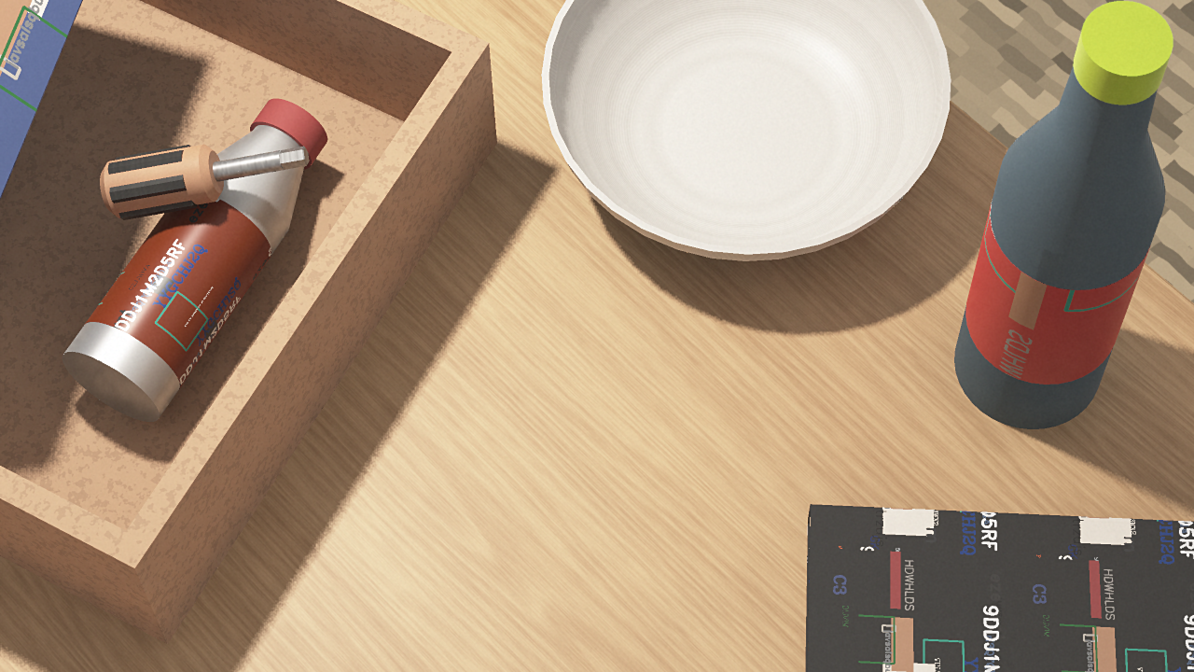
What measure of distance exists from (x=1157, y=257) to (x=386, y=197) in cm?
99.9

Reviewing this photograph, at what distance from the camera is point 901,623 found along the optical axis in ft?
3.170

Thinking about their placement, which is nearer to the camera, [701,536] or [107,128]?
[701,536]

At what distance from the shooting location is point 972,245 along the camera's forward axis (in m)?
1.063

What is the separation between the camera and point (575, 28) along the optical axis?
1.076 m

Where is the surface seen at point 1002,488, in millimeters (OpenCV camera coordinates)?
(162, 61, 1010)

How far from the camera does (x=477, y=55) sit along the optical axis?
1020mm

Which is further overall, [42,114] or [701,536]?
[42,114]

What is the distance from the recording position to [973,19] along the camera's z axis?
1960mm

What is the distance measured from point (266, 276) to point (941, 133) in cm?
28.5

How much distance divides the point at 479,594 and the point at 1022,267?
0.247 m

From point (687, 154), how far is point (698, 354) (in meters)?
0.094

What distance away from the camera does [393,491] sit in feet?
3.318

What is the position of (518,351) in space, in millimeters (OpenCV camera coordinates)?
(-32, 6, 1041)

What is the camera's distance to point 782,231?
1.055 m

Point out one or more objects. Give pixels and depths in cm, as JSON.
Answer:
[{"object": "bowl", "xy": [746, 116], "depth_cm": 108.9}]

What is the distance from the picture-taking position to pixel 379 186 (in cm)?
99.1
